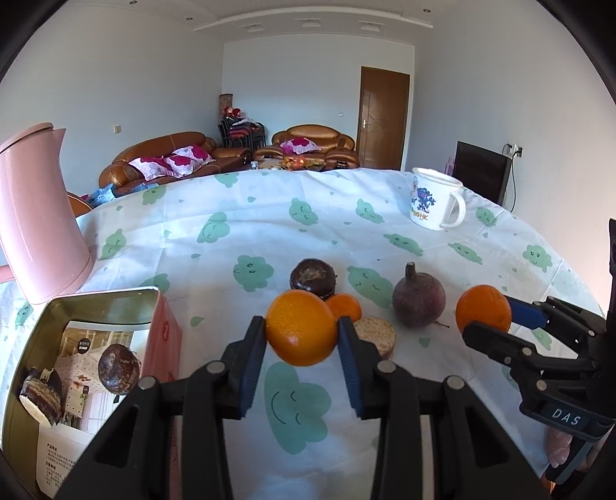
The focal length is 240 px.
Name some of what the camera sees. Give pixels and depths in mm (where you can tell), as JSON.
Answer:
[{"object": "worktop", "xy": [231, 239], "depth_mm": 313}, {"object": "pink kettle", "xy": [35, 219]}]

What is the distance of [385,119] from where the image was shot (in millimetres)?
3399

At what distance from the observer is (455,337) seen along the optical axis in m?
0.179

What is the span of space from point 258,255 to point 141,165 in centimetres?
233.8

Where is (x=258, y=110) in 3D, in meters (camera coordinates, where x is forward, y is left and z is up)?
(3.589, 0.776, 2.768)

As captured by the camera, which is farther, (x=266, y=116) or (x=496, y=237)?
(x=266, y=116)

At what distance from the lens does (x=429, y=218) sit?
36.6 centimetres

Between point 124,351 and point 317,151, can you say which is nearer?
point 124,351

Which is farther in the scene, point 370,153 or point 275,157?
point 370,153

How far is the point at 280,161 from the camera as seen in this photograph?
6.694 feet

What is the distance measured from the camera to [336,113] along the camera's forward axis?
3.473 meters

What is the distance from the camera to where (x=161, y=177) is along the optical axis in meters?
1.827

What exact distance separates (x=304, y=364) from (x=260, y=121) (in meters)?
4.517

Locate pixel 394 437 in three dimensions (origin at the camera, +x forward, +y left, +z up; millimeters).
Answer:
(46, -25, -46)

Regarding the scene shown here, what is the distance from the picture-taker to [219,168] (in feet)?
8.239

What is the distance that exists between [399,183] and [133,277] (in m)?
0.499

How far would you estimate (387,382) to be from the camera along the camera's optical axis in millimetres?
69

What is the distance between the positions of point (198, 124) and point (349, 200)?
153.02 inches
